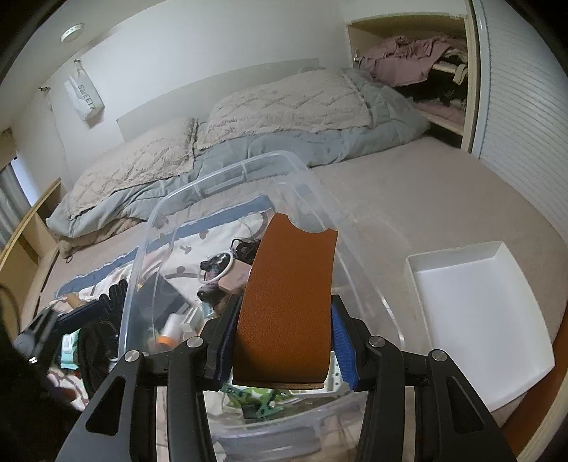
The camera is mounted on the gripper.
Judging by eye, the spot at pixel [202, 319] is 14 inches from the camera.
distance from the spot at pixel [202, 319] to the spot at pixel [237, 418] is roughly 7 inches
As the crow flies, the spot at pixel [393, 230] to the spot at pixel [337, 200] is 6 inches.
The distance from the camera to the spot at pixel [437, 174] comes out to 20 inches.
The distance from the spot at pixel [437, 174] to the spot at pixel [356, 197] is 11 inches.
From the lens, the spot at pixel [356, 197] is about 20 inches away.
